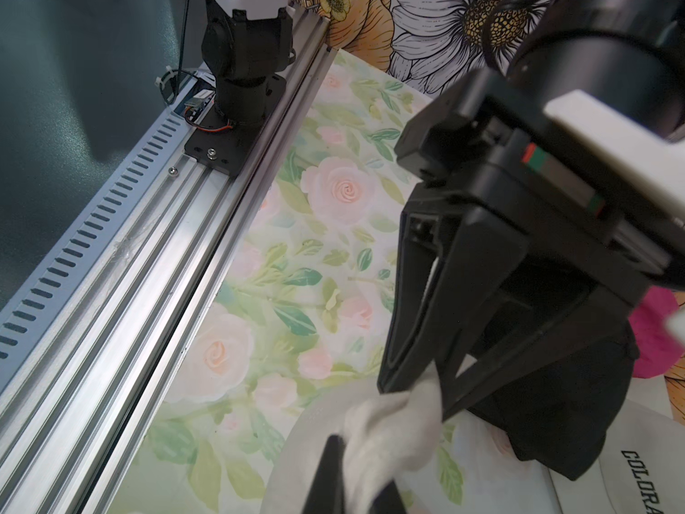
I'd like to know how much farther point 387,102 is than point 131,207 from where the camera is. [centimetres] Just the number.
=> 21.2
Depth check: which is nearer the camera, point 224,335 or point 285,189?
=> point 224,335
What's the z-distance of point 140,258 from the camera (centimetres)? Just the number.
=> 33.4
